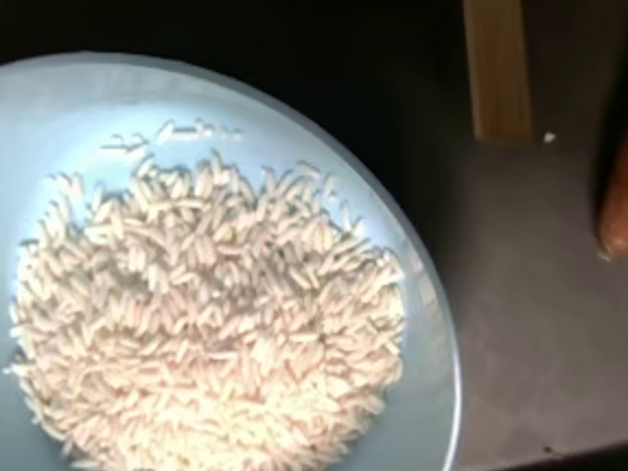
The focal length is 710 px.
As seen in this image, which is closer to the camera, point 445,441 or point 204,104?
point 445,441

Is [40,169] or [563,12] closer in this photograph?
[563,12]

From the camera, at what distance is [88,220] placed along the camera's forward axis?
174 millimetres

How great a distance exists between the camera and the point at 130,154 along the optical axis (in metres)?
0.170

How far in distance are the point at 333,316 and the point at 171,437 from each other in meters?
0.047

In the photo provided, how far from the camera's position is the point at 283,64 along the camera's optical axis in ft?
0.536

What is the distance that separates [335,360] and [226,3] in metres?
0.083

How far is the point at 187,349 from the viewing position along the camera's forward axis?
0.163 metres

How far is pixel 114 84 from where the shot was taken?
13.7 cm

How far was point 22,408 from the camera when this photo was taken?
179 millimetres

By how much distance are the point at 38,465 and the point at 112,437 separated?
0.018 metres

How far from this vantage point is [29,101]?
140mm

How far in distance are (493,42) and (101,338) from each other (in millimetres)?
117

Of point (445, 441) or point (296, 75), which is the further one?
point (296, 75)

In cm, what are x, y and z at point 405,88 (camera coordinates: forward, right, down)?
(16.0, 2.1, -3.3)

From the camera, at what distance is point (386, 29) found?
0.517ft

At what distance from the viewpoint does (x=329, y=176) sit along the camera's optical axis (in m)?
0.162

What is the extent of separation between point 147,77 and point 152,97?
21mm

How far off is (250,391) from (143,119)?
64 millimetres

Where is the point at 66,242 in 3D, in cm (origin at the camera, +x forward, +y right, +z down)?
(17.5, -5.6, 0.2)

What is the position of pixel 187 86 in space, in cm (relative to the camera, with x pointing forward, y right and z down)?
(13.6, -2.2, -2.7)
